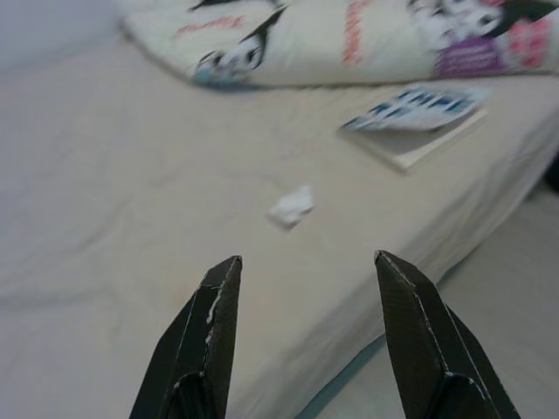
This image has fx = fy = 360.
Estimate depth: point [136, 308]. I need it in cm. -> The camera is 40.3 centimetres from point [136, 308].
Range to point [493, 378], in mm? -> Maybe 66 millimetres.
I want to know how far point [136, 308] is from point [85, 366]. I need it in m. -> Around 0.072 metres.
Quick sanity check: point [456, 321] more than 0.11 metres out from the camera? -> No.
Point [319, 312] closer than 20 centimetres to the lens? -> No.
